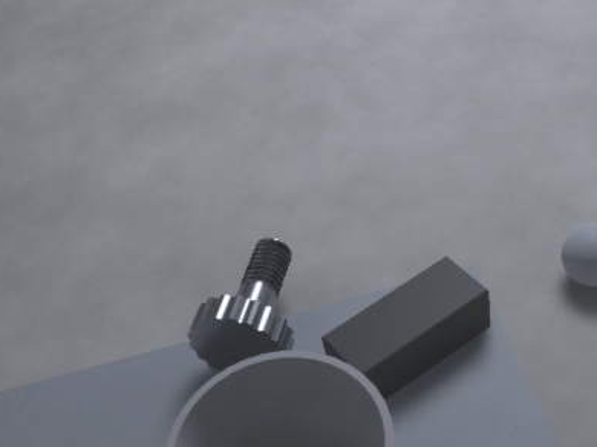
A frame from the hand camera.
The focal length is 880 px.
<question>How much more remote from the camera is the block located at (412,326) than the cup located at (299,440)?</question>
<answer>It's 5.1 cm deeper.</answer>
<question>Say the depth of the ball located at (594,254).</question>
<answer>About 40.5 cm.</answer>
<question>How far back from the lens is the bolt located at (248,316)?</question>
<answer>It's roughly 38.8 cm from the lens.</answer>
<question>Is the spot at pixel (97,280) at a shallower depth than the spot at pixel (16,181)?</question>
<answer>Yes.</answer>
